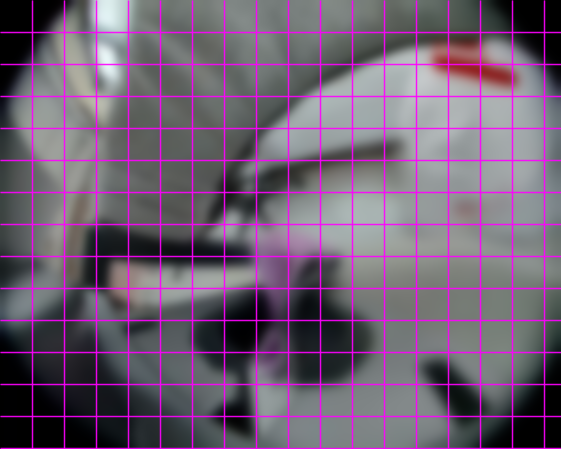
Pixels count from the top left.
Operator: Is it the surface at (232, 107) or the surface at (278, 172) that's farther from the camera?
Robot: surface at (278, 172)
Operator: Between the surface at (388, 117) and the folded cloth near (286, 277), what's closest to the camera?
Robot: folded cloth near (286, 277)
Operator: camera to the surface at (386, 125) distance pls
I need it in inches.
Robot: 15.5
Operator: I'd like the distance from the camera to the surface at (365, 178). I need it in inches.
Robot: 22.7
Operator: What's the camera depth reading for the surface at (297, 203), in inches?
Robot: 31.9
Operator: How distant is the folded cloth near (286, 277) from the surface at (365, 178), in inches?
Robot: 26.6
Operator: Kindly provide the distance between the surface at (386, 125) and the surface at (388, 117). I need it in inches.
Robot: 1.5
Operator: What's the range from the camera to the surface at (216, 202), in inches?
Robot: 18.2
